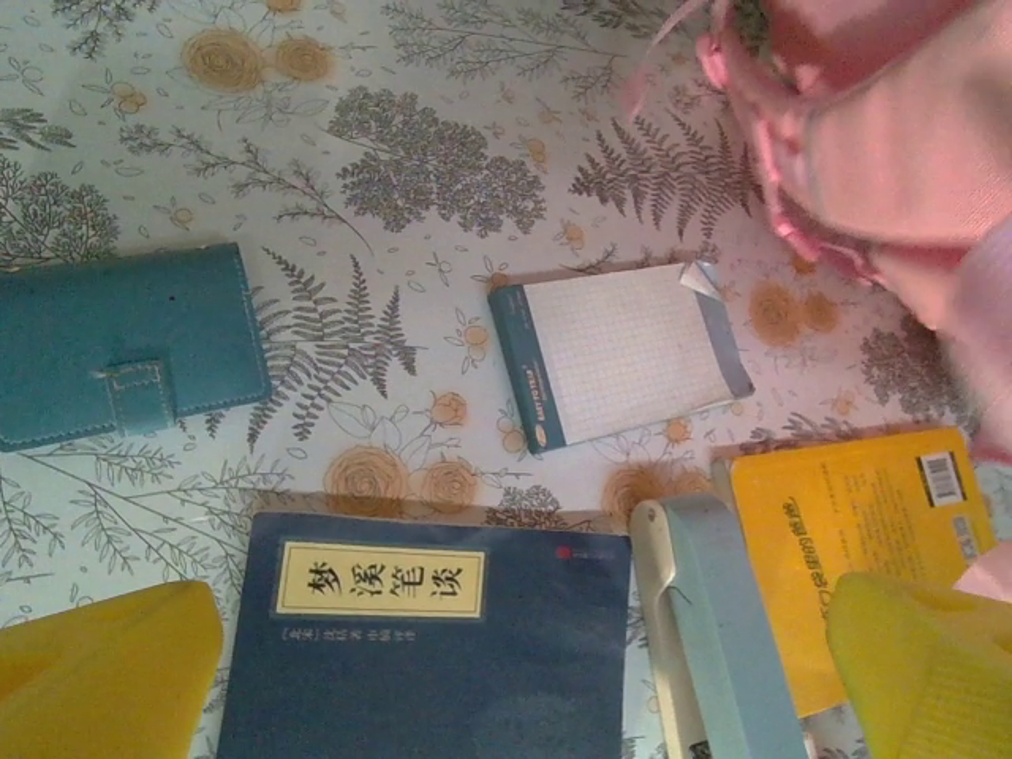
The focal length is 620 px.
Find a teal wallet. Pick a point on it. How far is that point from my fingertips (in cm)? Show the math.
Where the fingertips would meet: pixel (523, 605), depth ≈ 9.4 cm
Teal wallet: pixel (127, 348), depth ≈ 25.7 cm
Forward = object depth − fingertip depth = 25.7 − 9.4 = 16.3 cm
Right of the fingertips ≈ -16.4 cm
Down from the fingertips ≈ -4.8 cm
Distance = √(forward² + right² + down²) = √(16.3² + (-16.4)² + (-4.8)²) = 23.6 cm
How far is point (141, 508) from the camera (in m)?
0.263
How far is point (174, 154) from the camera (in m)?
0.304
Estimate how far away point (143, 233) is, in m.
0.291
